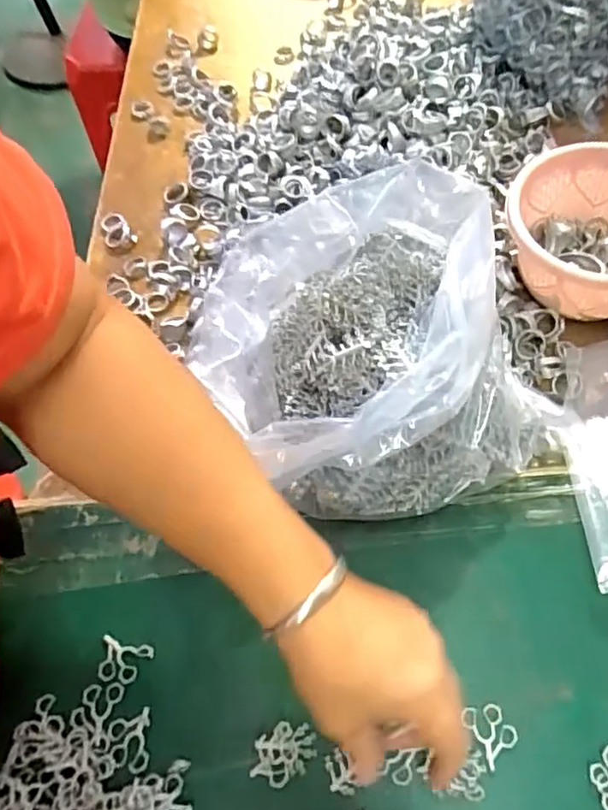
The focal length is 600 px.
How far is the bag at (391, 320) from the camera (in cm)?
40.5
